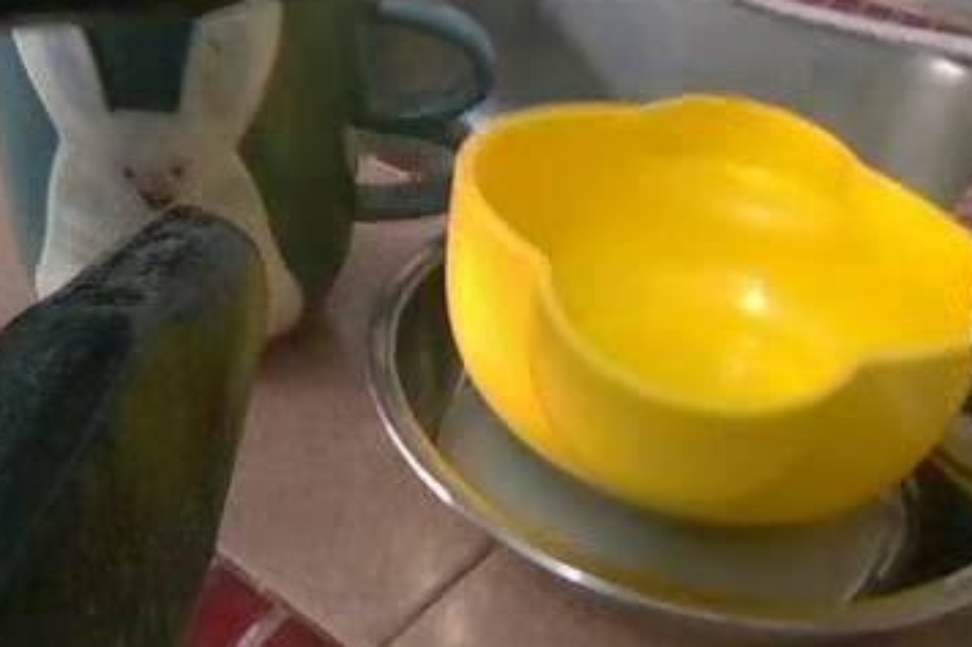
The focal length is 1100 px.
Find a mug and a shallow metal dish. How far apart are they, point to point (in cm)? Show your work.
Mug: at (233, 113), depth ≈ 21.8 cm
Shallow metal dish: at (894, 563), depth ≈ 19.9 cm
Difference in the image plane ≈ 15.1 cm
Depth difference = 21.8 - 19.9 = 1.9 cm
Distance = √(difference in the image plane² + depth difference²) = √(15.1² + 1.9²) = 15.2 cm
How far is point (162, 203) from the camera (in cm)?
22.3
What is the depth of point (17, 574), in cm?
5.6
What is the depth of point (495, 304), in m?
0.188
